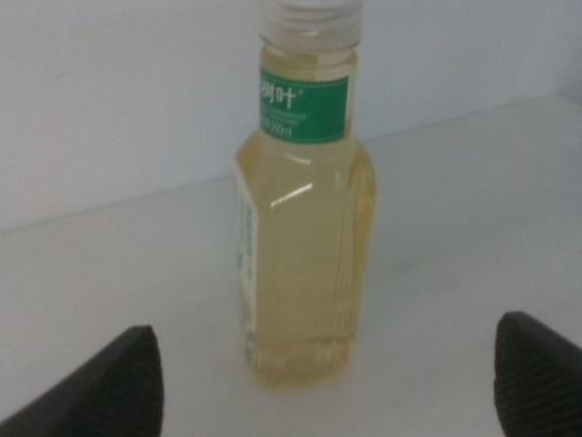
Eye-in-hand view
**Question:** Could you figure out which of the point at (558, 327) and the point at (112, 219) is farther away?
**Answer:** the point at (112, 219)

**Question:** From where this photo was taken, how far away is the point at (291, 384)?
**Answer:** 31.8 centimetres

**Question:** distance from camera to the point at (27, 321)?
**Answer:** 36.6 centimetres

**Question:** What is the true 3D distance from the point at (112, 219) to the point at (462, 203)?
**Answer:** 31.0 centimetres

**Question:** How far apart are the point at (291, 384) and the point at (558, 327) in real space, point to point?
**Answer:** 19.1 centimetres

**Question:** For this image, determine the depth of the point at (462, 203).
**Answer:** 50.3 centimetres

**Question:** For my depth test, please say which of the point at (512, 205) and the point at (381, 305) is the farther object.
**Answer:** the point at (512, 205)

